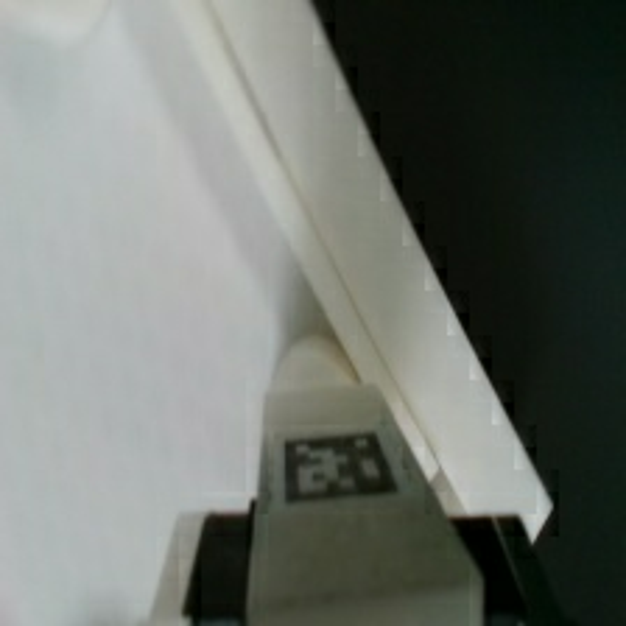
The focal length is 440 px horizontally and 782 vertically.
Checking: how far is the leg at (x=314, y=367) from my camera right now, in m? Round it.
Roughly 0.15 m.
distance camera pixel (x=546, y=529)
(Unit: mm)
Roughly 166 mm.
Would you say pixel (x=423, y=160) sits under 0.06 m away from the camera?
No.
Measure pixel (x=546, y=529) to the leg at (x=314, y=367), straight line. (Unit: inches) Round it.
Roughly 4 in.
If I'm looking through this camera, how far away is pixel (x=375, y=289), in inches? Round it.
Roughly 5 in.
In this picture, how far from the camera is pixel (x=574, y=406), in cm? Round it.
Roughly 16 cm.
